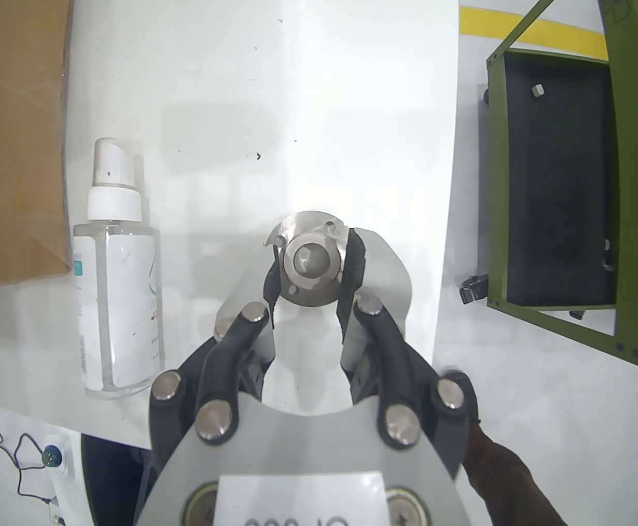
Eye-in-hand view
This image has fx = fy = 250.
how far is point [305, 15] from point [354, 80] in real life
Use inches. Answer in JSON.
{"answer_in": 2.7}
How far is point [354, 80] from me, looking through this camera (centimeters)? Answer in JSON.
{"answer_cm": 17.7}
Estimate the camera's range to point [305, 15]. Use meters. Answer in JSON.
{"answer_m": 0.176}
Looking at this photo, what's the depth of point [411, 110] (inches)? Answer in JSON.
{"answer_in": 6.9}
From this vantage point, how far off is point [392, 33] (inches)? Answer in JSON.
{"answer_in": 6.9}
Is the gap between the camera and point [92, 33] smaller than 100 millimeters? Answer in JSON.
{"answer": false}
